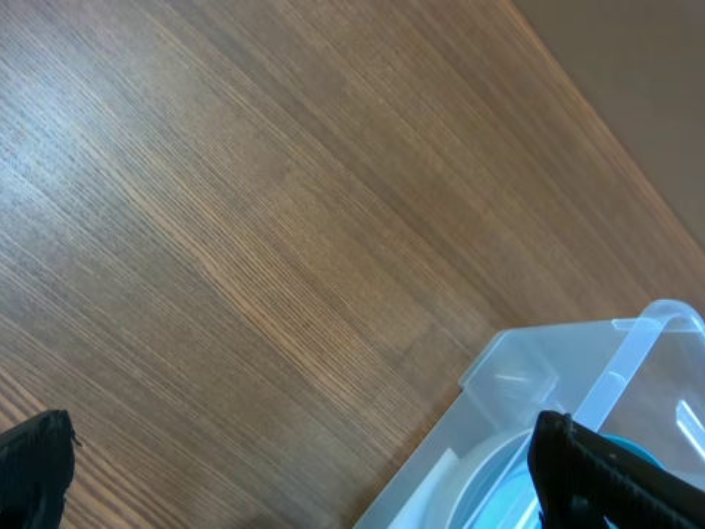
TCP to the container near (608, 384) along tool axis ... 0.13 m.
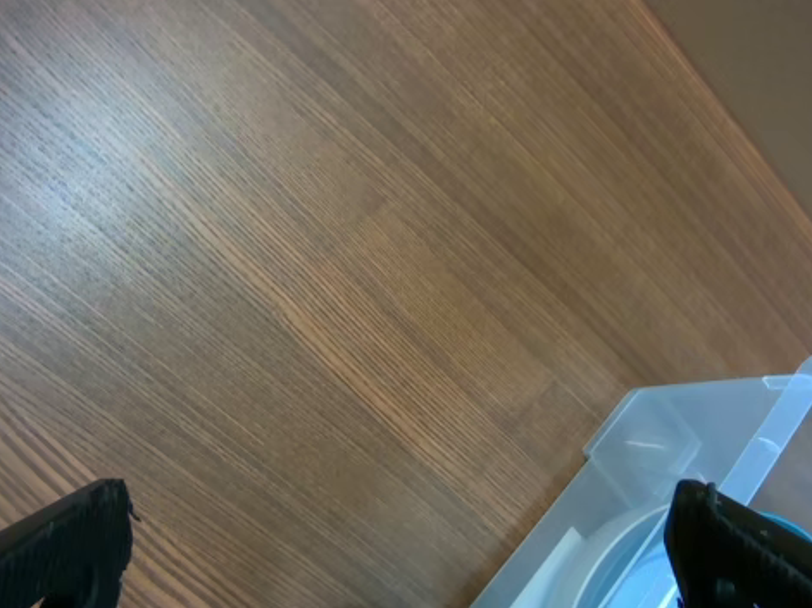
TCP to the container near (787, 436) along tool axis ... 0.13 m.
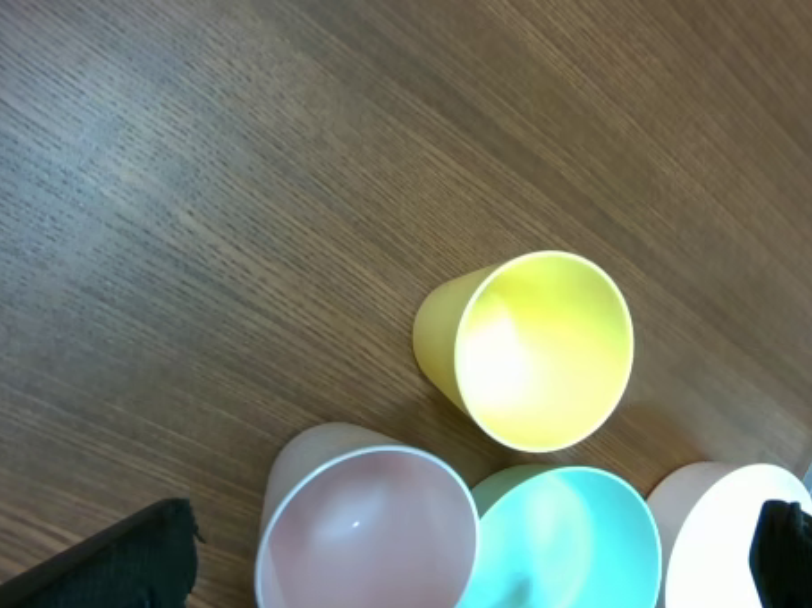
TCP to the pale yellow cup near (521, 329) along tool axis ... 0.19 m.
